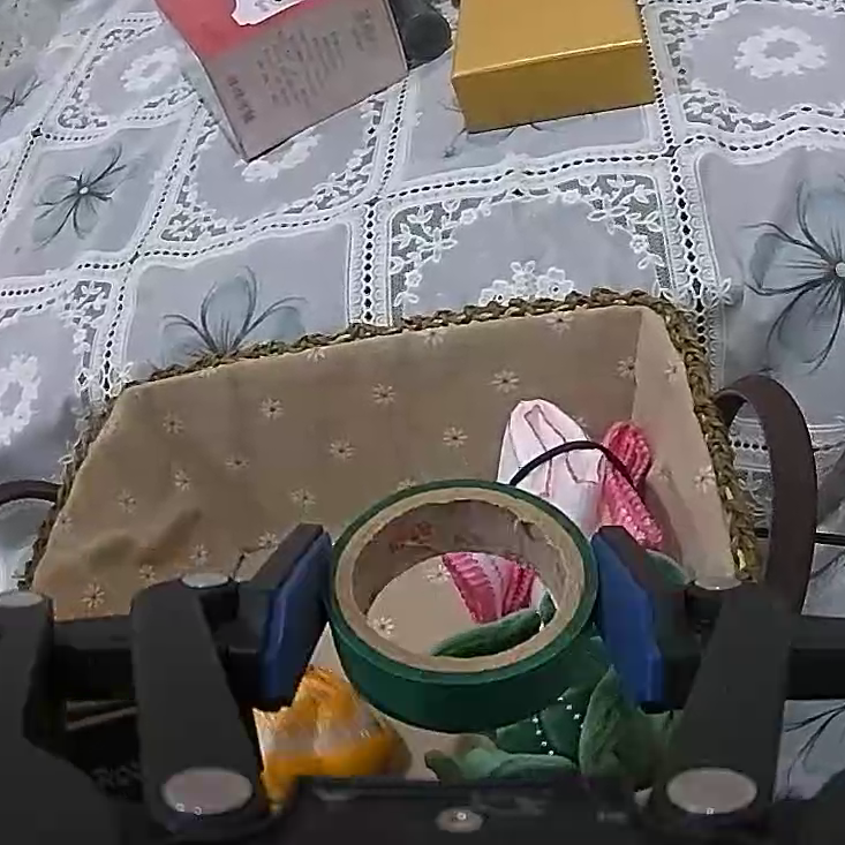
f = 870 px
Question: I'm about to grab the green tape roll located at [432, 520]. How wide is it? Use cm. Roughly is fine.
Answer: 4 centimetres

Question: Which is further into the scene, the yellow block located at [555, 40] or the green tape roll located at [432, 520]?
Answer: the yellow block

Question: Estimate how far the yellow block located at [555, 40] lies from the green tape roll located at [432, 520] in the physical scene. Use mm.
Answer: 263 millimetres

